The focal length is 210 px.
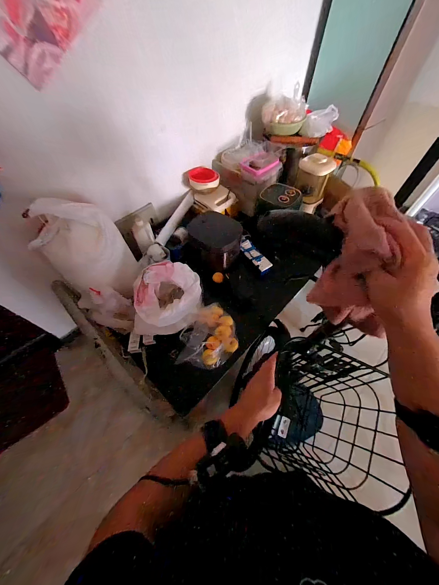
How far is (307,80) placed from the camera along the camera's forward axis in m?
1.677

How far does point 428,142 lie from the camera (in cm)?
183.1

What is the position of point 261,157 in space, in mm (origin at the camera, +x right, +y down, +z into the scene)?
(267, -852, 1317)

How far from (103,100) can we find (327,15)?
5.384 ft

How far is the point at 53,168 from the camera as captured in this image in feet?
3.131

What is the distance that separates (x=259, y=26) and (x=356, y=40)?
69.6 centimetres

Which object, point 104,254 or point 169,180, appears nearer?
point 104,254

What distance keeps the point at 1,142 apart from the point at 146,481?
1.187m

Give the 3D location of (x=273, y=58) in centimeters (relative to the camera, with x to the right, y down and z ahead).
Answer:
(35.1, -152.5, 136.1)

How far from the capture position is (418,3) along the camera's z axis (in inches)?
45.12

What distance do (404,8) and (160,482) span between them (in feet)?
7.678

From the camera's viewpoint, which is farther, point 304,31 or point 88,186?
point 304,31

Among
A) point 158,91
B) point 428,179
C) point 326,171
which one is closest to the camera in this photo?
point 158,91

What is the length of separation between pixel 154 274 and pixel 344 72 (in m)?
2.019

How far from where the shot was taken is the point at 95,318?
942 millimetres

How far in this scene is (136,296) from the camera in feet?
2.996

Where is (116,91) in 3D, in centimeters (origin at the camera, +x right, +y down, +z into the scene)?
(-46.9, -92.1, 95.6)

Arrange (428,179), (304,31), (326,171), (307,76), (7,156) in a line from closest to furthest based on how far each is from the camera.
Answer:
(7,156)
(326,171)
(304,31)
(307,76)
(428,179)

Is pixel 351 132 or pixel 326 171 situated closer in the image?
pixel 326 171

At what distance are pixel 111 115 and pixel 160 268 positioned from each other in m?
0.791

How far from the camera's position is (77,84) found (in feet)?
2.731

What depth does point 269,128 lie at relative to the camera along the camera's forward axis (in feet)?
4.488

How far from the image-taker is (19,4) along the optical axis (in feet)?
2.035
